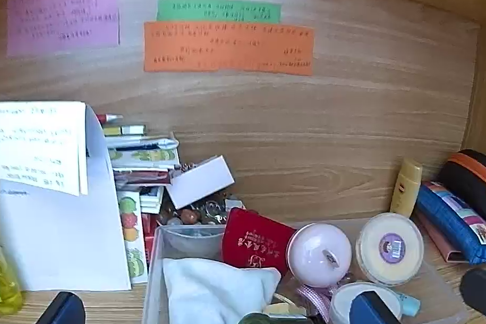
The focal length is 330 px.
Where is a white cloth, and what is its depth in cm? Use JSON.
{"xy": [211, 294], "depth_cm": 26.2}
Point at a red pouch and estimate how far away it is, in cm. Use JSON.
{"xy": [255, 241], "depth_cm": 31.2}
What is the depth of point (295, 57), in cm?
37.5
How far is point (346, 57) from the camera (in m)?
0.38
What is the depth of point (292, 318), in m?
0.23
